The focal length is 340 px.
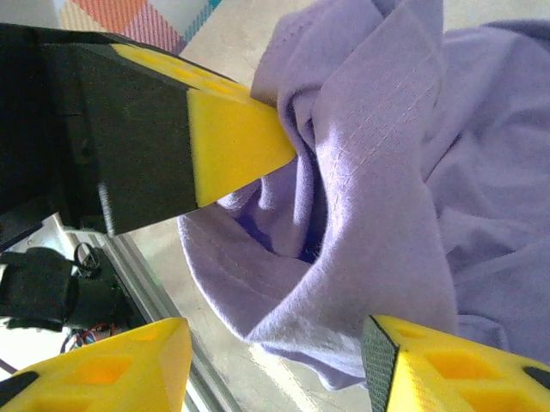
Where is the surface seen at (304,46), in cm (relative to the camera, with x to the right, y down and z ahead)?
(1.0, -4.8, 10.0)

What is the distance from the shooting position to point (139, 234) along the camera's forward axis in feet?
1.59

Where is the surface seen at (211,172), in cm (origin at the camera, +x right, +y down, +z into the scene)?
(-1.7, -1.0, 10.0)

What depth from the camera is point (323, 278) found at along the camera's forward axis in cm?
9.1

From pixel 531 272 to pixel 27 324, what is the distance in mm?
437

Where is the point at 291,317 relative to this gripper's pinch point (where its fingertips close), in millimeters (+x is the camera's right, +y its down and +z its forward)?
(5, -3, 6)

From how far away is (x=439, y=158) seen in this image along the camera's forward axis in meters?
0.26

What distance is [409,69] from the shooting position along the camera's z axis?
92mm

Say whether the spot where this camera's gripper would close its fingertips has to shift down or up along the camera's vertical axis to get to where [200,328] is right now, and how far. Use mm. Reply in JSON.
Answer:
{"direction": "down", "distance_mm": 101}

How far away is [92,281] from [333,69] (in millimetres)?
437

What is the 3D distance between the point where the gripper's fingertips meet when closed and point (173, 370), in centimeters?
2.8

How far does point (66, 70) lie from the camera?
96 millimetres

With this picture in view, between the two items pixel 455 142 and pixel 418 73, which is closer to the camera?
pixel 418 73

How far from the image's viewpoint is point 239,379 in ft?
1.09

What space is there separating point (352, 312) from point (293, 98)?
0.209ft

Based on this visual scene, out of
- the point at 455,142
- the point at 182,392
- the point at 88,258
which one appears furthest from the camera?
the point at 88,258

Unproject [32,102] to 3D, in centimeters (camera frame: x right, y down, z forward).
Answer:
(-7.0, -3.1, 9.8)

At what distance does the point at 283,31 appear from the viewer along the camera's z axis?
108 millimetres

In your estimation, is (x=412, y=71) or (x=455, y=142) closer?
(x=412, y=71)

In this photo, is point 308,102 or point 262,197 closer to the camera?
point 308,102

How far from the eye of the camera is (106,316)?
42.4 cm

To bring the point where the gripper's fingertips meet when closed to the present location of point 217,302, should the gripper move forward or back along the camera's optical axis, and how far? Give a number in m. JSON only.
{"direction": "forward", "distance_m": 0.043}

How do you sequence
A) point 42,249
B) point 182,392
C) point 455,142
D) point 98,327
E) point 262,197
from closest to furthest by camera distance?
1. point 182,392
2. point 262,197
3. point 455,142
4. point 42,249
5. point 98,327

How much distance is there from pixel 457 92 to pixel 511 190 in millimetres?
94

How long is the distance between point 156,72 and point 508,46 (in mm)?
320

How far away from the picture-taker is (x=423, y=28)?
0.09m
